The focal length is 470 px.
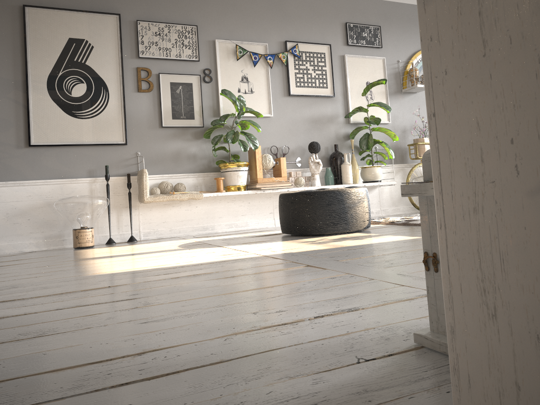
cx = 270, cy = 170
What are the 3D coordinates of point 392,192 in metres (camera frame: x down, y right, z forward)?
(0.26, 1.46, 5.55)

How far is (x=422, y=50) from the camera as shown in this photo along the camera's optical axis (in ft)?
1.91

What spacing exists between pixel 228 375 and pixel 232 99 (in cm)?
367

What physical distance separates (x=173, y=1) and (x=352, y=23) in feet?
6.90

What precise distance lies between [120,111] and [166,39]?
0.85m

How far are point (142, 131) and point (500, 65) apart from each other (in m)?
4.18

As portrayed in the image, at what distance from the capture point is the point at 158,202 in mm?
4114

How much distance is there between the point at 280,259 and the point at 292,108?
298 cm

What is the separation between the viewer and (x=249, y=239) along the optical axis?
3.62m

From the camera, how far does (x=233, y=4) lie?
4892mm

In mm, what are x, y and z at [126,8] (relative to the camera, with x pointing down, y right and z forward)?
(-1542, -1359, 4429)

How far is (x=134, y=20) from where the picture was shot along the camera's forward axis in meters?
4.45

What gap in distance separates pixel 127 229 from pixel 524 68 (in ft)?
13.7

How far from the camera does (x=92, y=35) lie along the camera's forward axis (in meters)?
4.26

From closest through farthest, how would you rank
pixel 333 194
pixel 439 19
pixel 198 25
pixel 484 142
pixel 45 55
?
1. pixel 484 142
2. pixel 439 19
3. pixel 333 194
4. pixel 45 55
5. pixel 198 25

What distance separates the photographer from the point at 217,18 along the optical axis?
480 cm

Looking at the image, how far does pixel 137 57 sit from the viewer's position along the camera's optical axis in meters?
4.43

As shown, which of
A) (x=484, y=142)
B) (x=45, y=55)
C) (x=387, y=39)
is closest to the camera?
(x=484, y=142)

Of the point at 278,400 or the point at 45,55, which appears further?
the point at 45,55

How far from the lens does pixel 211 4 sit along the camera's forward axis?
4.79m

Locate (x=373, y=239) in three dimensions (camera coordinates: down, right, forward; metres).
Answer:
(0.44, 0.66, 2.99)

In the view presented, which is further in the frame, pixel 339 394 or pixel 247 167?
pixel 247 167

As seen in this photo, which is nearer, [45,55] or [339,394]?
[339,394]
